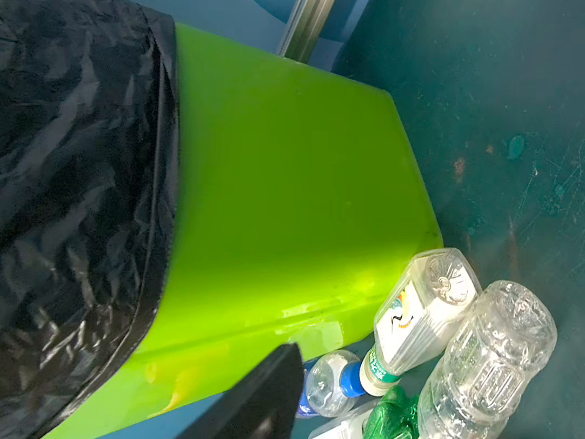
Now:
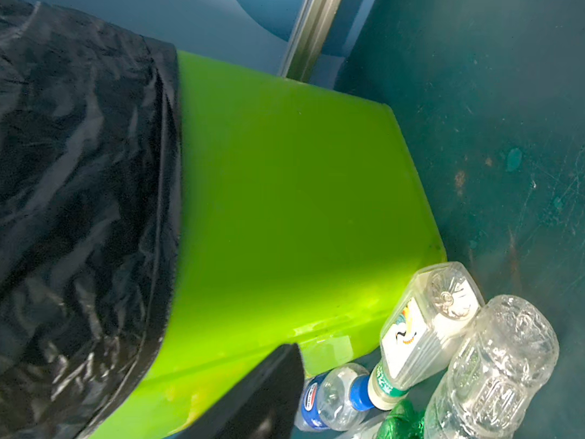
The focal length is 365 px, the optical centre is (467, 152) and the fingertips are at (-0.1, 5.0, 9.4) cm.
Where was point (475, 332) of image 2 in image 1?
[474, 316]
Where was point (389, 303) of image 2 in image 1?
[385, 287]
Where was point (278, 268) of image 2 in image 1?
[274, 247]
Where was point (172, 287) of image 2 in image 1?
[168, 259]
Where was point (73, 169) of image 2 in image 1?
[67, 133]
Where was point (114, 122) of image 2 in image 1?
[110, 89]
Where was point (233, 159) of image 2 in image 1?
[232, 134]
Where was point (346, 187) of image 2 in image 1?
[345, 169]
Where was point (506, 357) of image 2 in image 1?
[505, 340]
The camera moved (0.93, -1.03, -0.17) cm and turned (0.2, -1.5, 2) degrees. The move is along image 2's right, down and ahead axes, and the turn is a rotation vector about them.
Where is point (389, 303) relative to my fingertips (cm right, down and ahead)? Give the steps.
In image 1: (385, 287)
Lens distortion: small, but non-square pixels can throw off triangulation
Depth ≈ 31.9 cm
Right of the camera ≈ -6.8 cm
Down from the camera ≈ 12.3 cm
Offset = (right, down, depth) − fingertips = (-6.8, 12.3, 31.9) − (-0.1, 5.0, 9.4) = (-6.7, 7.3, 22.5) cm
Would the fingertips close on that exact spot? no
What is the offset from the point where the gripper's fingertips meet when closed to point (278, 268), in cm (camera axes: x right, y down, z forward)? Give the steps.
In image 1: (274, 247)
Lens distortion: small
Corrected for the turn = (274, 247) rotated by (-0.2, 1.5, -2) degrees = (289, 254)
Disparity in y = 254 − 268 = -14 px
Pixels from centre = 254 − 152 = 102 px
Depth = (focal length × move down − pixels from centre × move ahead) ÷ disparity = (365 × (-1.03) − 102 × (-0.17)) ÷ (-14) = (-375.95 − (-17.34)) ÷ (-14) = -358.61 ÷ (-14) = 25.6 cm
Right of the camera ≈ -13.3 cm
Down from the camera ≈ 7.7 cm
Offset = (right, down, depth) − fingertips = (-13.3, 7.7, 25.6) − (-0.1, 5.0, 9.4) = (-13.2, 2.7, 16.2) cm
Would the fingertips close on that exact spot? no
